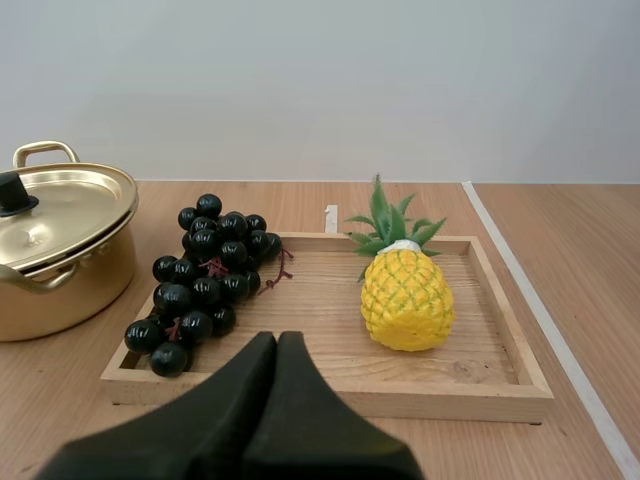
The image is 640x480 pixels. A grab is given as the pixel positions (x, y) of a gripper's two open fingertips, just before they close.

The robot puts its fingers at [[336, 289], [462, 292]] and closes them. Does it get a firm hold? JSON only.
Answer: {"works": true}

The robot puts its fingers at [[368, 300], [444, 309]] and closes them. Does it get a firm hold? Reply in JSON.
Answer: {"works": false, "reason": "too_narrow"}

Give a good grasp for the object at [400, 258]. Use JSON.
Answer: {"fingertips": [[345, 294], [470, 316]]}

